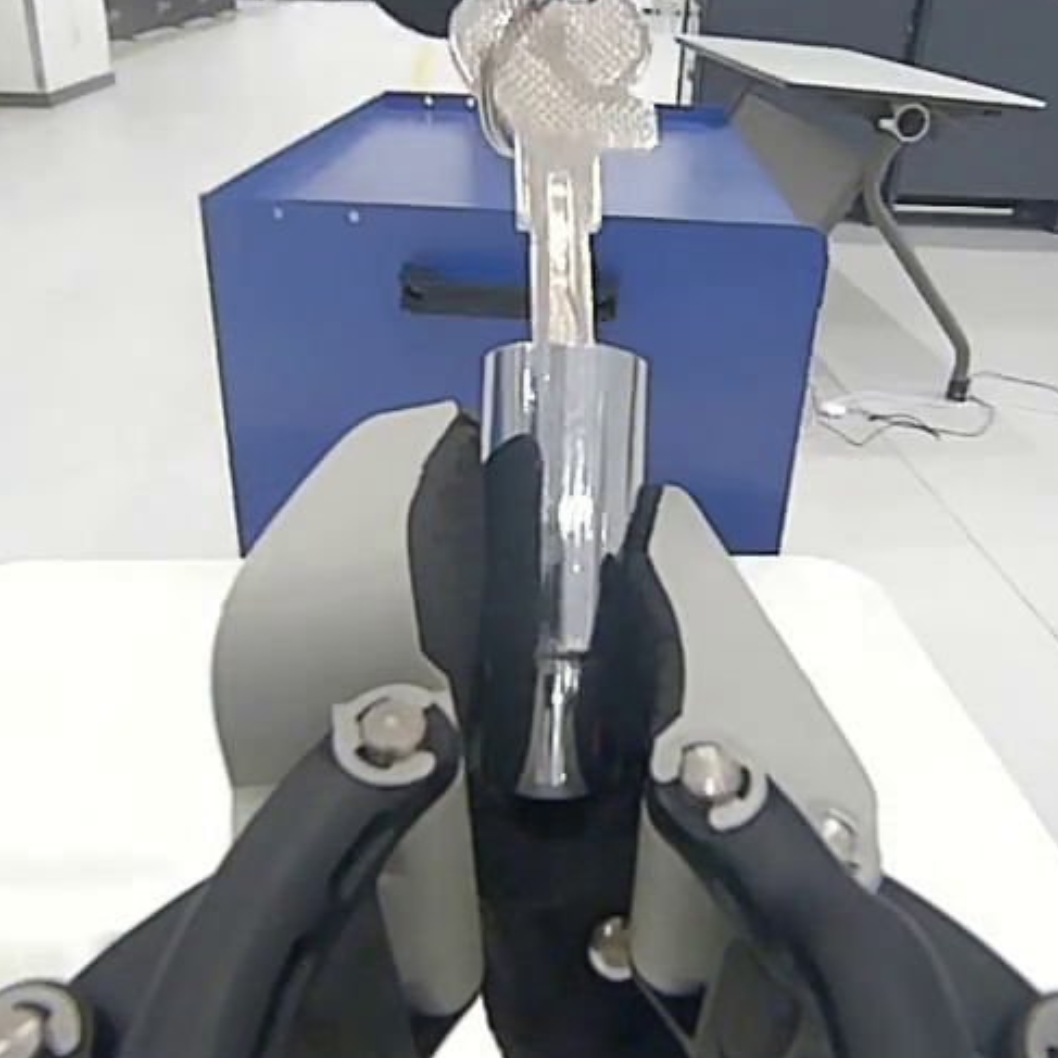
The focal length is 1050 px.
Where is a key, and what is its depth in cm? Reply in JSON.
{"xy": [546, 38], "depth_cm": 13.1}
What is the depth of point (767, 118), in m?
2.962
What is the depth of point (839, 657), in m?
0.616
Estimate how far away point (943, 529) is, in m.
2.101
